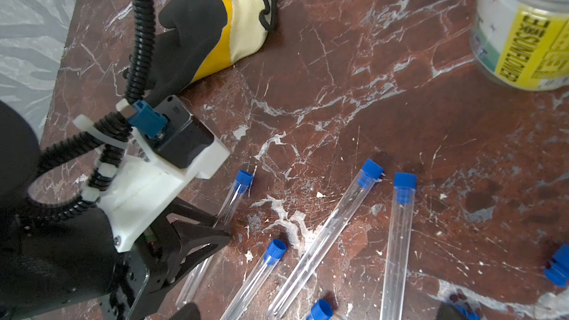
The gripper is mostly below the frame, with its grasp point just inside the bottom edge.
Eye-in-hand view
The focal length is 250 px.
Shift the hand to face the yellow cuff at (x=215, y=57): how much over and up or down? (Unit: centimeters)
left: 11.8 centimetres, up: 7.3 centimetres
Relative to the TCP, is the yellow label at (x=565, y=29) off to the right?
yes
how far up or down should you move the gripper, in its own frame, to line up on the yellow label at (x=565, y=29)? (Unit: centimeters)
up: 9.3 centimetres
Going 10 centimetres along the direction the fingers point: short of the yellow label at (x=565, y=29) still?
no
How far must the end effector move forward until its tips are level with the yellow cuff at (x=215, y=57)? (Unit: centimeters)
24.6 centimetres
